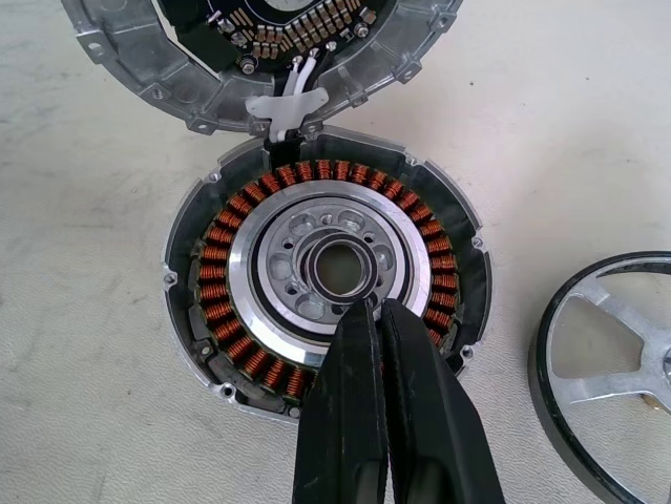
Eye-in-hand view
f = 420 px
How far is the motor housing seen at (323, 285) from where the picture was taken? 0.116 m
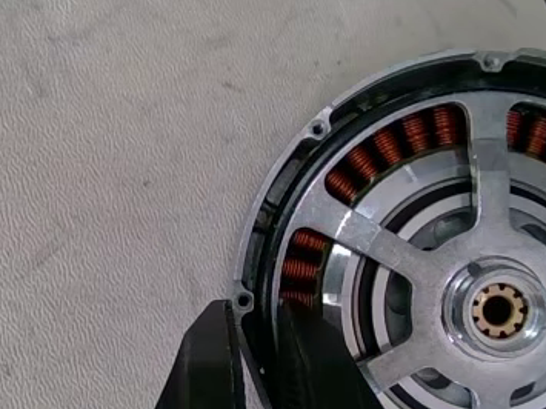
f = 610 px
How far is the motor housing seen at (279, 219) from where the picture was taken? 0.104 m
